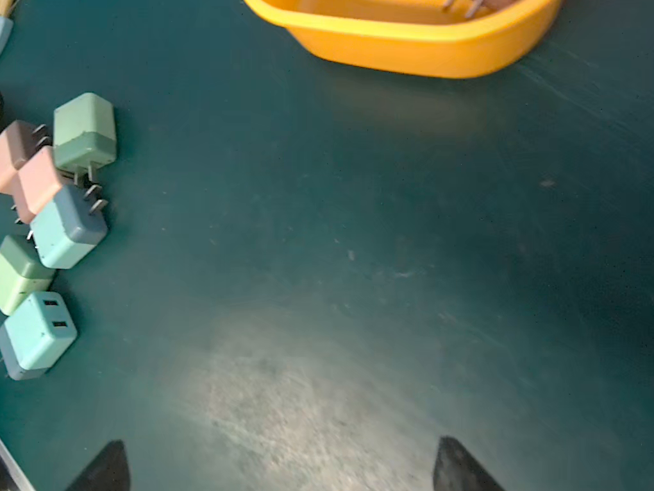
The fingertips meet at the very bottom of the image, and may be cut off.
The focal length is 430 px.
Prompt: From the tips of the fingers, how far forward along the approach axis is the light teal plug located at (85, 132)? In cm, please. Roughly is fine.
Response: 25 cm

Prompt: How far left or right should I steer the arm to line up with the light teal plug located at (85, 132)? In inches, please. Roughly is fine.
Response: Left: 6 in

